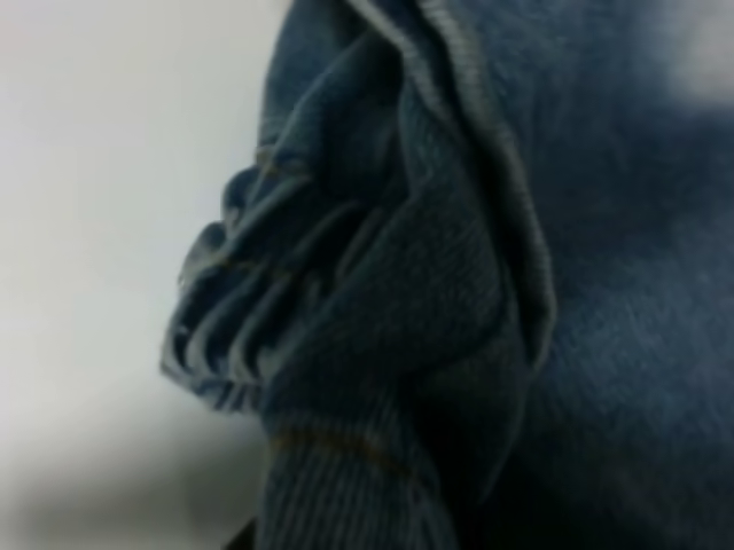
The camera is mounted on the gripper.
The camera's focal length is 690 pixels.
What's the depth of the surface at (x=143, y=56) in this frame? Round it.
6 inches.

Could you work out the distance between the surface at (x=53, y=364) and the surface at (x=201, y=527)? Round it.
2 inches.

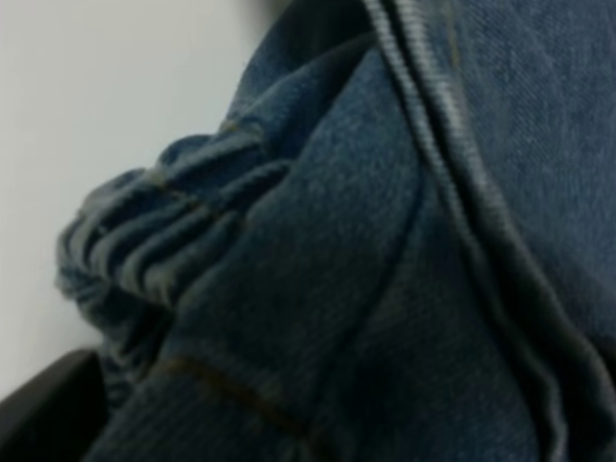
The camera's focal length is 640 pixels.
What's the depth of the surface at (x=55, y=402) in this frame? Round it.
4 inches.

Could you work out the distance between the surface at (x=151, y=438) and the surface at (x=251, y=36)? Round it.
4 inches.

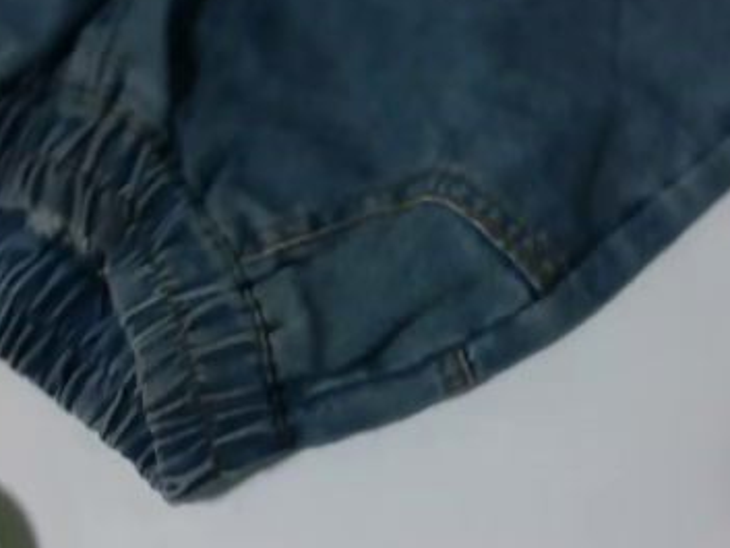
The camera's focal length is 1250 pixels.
What's the depth of the surface at (x=23, y=546) in this frame? Round it.
15 inches.

Could you work out the distance between the surface at (x=168, y=538) and the surface at (x=193, y=11)? Round it.
6 inches.

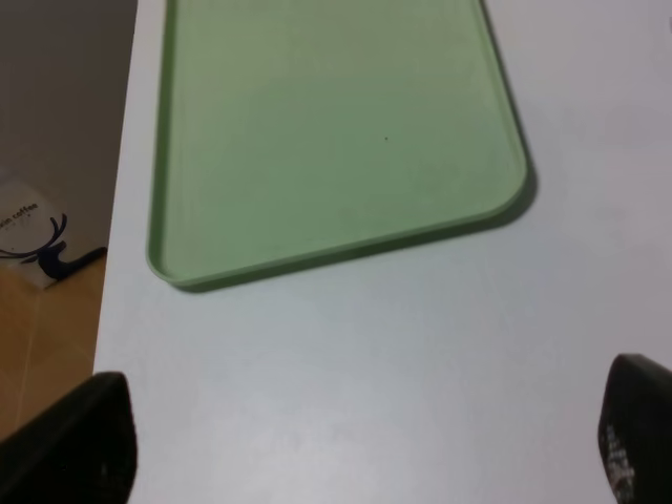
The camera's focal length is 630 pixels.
What's the depth of the tray seen at (x=336, y=126) in this frame? Round it.
14 inches.

Could you work out the distance between the tray seen at (x=336, y=126) and the surface at (x=239, y=452)? Round it.
7 inches.

